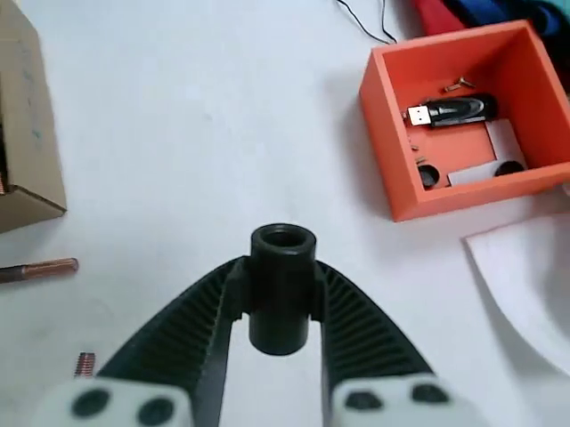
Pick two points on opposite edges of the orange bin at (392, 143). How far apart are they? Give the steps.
Physical span ≈ 10.5 cm
Opposite edges: (450, 33), (485, 203)
Span in the image = √((485 − 450)² + (203 − 33)²) = 174 px
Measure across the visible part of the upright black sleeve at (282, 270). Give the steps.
Physical span ≈ 4.6 cm
Opposite edges: (281, 355), (284, 224)
Span in the image = √((284 − 281)² + (355 − 224)²) = 131 px
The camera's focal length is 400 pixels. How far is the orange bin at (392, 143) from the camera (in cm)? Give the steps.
Depth = focal length × physical span ÷ span in the image = 400 × 10.5 ÷ 174 = 24.1 cm
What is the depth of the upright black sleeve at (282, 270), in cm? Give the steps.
Depth = focal length × physical span ÷ span in the image = 400 × 4.6 ÷ 131 = 14.0 cm
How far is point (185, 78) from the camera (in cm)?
29.3
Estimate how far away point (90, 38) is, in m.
0.30
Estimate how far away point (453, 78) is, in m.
0.28
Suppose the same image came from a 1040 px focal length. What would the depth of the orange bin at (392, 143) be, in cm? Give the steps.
Depth = focal length × physical span ÷ span in the image = 1040 × 10.5 ÷ 174 = 62.8 cm
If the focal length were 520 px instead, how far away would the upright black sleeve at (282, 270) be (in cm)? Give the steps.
Depth = focal length × physical span ÷ span in the image = 520 × 4.6 ÷ 131 = 18.3 cm
